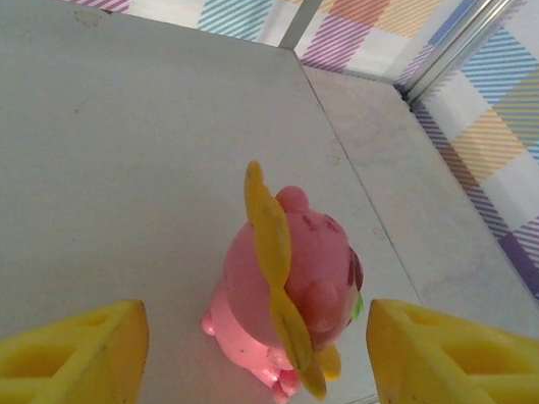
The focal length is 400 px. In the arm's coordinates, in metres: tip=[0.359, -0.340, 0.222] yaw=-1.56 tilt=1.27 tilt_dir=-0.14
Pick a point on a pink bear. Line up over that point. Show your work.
Pink bear: pixel (324, 282)
Going straight down, the gripper lands at: (257, 322)
Gap right in the picture ≈ 0.006 m
Gap up in the picture ≈ 0.002 m
Picture right, in the arm's axes = (cos(yaw), sin(yaw)) = (cos(-1.56), sin(-1.56)) = (0.011, -1.000)
Picture up, in the arm's axes = (-sin(yaw), cos(yaw)) = (1.000, 0.011)
Move = gap right · picture right + gap up · picture up = 0.006 · (0.011, -1.000) + 0.002 · (1.000, 0.011) = (0.002, -0.006) m
New position = tip + move = (0.359, -0.340) + (0.002, -0.006) = (0.361, -0.346) m
Length of the move = √(0.002² + (-0.006)²) = 0.006 m
Lined up before the move (within 0.02 m)? 0.006 < 0.02, so yes
